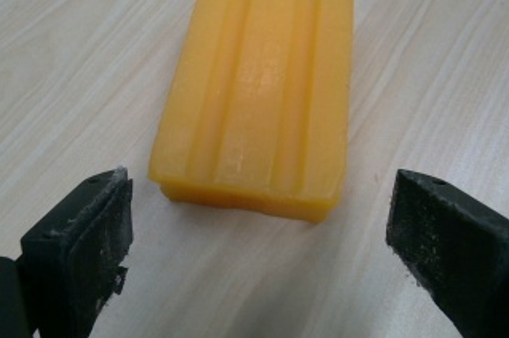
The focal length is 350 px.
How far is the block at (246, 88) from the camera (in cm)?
13.9
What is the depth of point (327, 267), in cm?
14.0
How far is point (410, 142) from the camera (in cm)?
15.8
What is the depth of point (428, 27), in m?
0.182
